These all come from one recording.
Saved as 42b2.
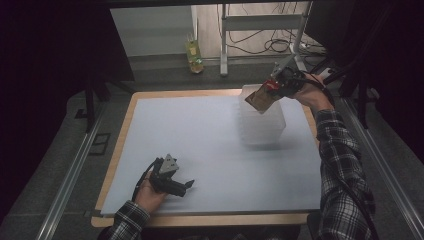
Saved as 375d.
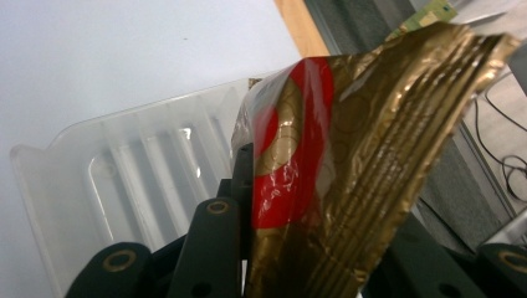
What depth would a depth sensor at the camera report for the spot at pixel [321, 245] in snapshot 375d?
6.2 centimeters.
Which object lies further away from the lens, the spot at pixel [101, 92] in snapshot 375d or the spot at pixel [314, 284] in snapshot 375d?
The spot at pixel [101, 92] in snapshot 375d.
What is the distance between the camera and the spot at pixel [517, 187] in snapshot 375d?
132.6 centimeters.
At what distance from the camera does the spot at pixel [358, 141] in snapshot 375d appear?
5.6 centimeters.
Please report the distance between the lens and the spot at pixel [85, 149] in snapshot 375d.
23.9 centimeters.
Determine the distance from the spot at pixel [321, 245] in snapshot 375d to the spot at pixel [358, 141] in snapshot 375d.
2.5 centimeters.
